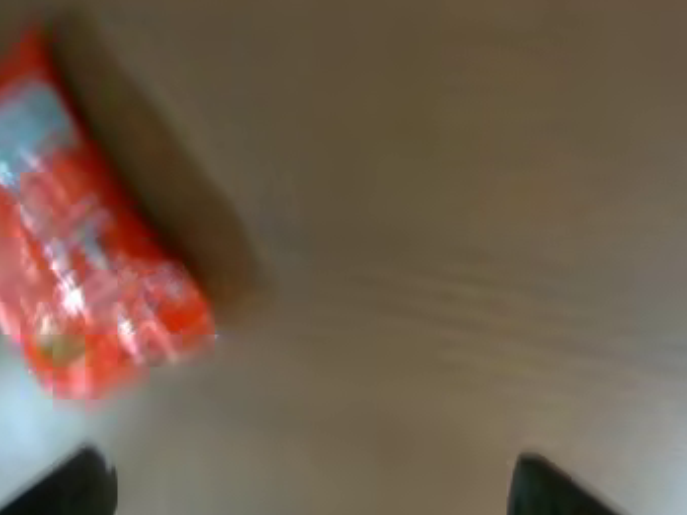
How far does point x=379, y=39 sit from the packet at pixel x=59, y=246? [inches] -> ~6.6 in
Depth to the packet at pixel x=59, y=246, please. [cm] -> ~29.2 cm
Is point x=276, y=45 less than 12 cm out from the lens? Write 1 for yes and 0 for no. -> 0
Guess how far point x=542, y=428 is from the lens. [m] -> ~0.279 m
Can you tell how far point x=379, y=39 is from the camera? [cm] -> ~26.1 cm
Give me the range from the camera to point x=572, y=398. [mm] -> ~272 mm
